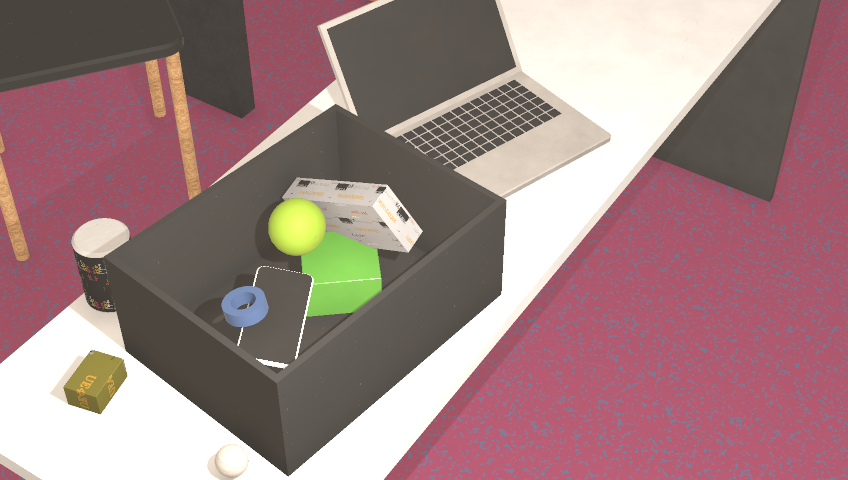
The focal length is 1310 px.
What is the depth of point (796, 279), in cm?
272.0
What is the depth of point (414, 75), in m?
2.00
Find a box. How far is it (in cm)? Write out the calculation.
Position in the image: (341, 275)
Edge pixels: (311, 275), (379, 268)
Span in pixels = sqrt((379 - 311)^2 + (275 - 268)^2) = 68 px
Real span: about 8.8 cm
Distance = focal length * real span / span in pixels = 1310 * 8.8 / 68 = 169.5 cm
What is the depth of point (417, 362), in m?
1.67
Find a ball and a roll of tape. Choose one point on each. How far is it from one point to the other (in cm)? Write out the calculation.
Ball: at (231, 460), depth: about 151.8 cm
Roll of tape: at (248, 314), depth: about 159.3 cm
Gap across the image: about 16.6 cm
Depth gap = 159.3 - 151.8 = 7.5 cm
Distance = sqrt(gap across the image^2 + depth gap^2) = sqrt(16.6^2 + 7.5^2) = 18.2 cm
